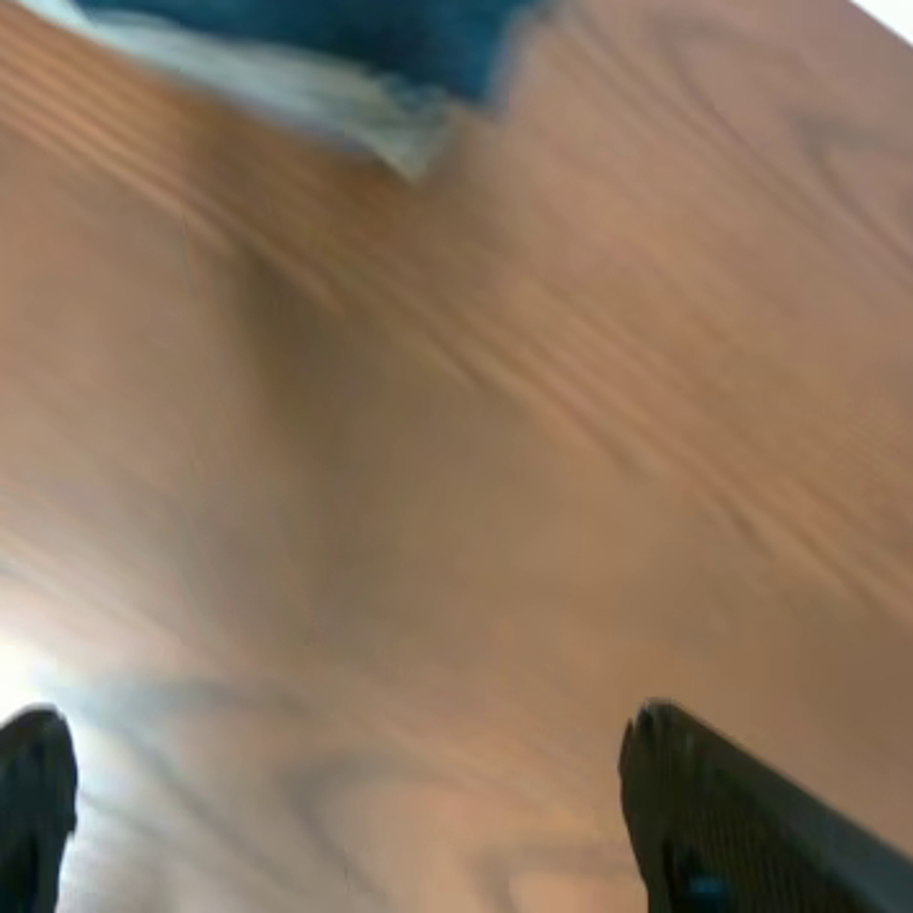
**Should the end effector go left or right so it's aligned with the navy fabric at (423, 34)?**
Right.

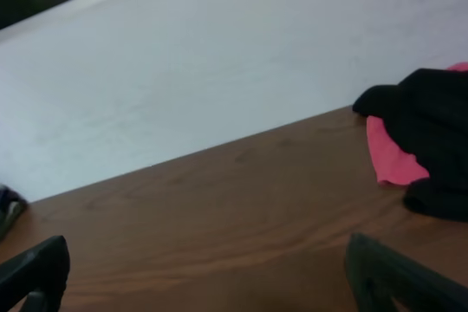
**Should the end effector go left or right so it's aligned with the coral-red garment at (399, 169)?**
Right.

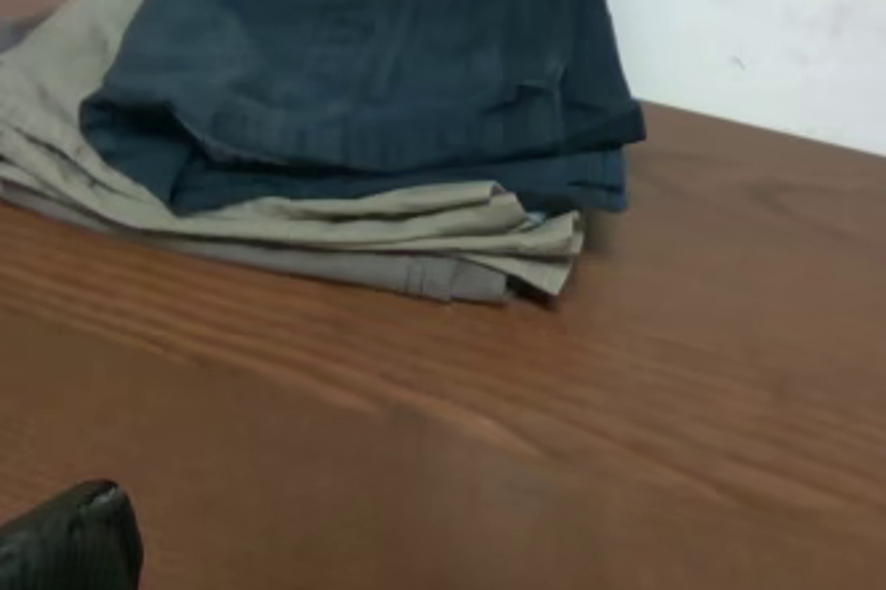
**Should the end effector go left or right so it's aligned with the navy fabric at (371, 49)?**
Left.

